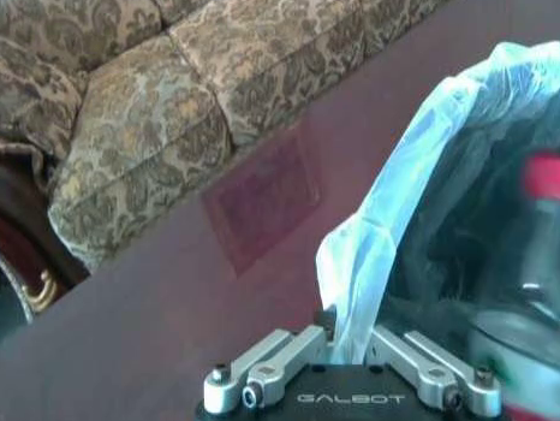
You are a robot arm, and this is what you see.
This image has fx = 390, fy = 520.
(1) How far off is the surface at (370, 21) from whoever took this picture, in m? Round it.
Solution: ~1.33 metres.
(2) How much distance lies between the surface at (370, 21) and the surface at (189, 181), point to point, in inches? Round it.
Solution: ~29 inches.
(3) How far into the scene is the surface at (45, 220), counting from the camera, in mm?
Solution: ~1155 millimetres.
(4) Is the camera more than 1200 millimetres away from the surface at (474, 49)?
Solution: No.
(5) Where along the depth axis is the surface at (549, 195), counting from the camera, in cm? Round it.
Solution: ~23 centimetres.
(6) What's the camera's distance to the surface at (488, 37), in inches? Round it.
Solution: ~35 inches.
